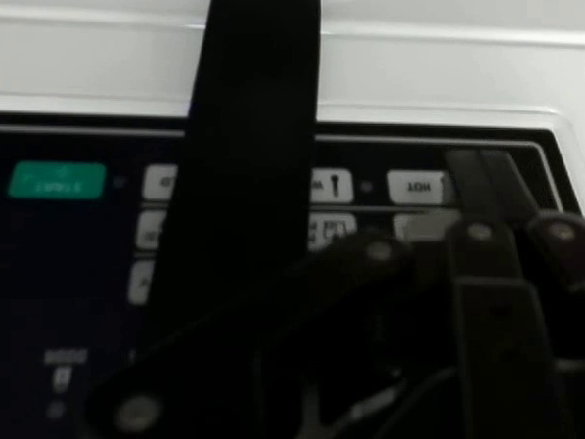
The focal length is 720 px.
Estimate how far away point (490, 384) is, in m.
0.082
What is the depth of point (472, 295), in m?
0.101
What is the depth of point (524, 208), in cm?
14.0
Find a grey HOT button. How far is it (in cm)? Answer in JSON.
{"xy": [416, 187], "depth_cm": 20.5}
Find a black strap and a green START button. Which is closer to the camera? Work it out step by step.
Black strap: pixel (262, 62), depth ~ 22.5 cm
Green START button: pixel (58, 182), depth ~ 19.1 cm
Compare the depths: 19.1 < 22.5
Closer: green START button
